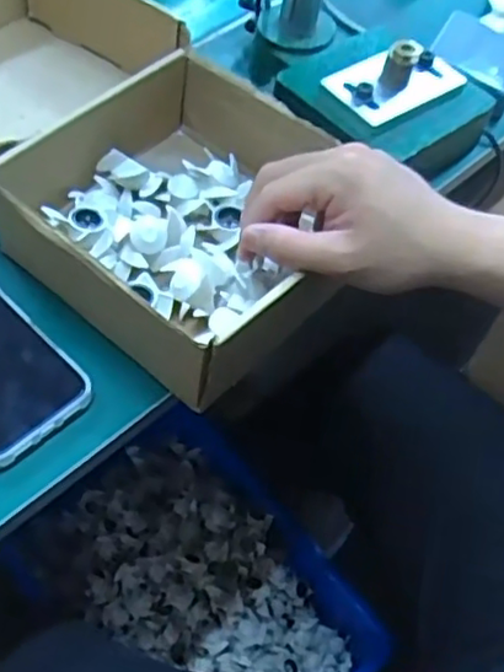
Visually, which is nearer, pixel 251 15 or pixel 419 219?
pixel 419 219

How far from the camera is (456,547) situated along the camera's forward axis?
0.60 meters

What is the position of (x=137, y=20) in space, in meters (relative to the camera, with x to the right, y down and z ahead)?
(-0.092, -0.250, 0.589)

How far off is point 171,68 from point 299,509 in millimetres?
724

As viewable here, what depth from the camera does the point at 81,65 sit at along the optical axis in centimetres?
63.9

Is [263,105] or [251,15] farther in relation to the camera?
[251,15]

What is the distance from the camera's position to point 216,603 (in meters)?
0.95

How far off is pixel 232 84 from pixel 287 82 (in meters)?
0.07

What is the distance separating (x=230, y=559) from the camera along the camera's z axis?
984 millimetres

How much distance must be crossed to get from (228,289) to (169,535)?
2.033 ft

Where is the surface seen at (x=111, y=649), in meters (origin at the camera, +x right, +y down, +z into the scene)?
(-0.104, 0.231, 0.538)

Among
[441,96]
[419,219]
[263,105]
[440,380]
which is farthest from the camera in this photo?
[440,380]

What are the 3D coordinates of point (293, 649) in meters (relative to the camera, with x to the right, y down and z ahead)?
(0.053, 0.418, 0.998)

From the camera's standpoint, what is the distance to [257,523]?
1.02 metres

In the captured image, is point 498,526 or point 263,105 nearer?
point 263,105

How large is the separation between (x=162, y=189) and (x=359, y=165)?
17.5 centimetres

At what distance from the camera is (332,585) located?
1.02m

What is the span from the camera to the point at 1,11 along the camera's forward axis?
0.67m

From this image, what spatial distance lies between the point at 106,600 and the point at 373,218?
0.72 meters

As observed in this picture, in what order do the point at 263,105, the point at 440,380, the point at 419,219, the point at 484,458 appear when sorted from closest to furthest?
1. the point at 419,219
2. the point at 263,105
3. the point at 484,458
4. the point at 440,380

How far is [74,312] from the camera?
48.6 cm

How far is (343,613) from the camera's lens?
3.385 feet

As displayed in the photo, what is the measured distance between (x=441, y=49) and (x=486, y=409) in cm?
32.5
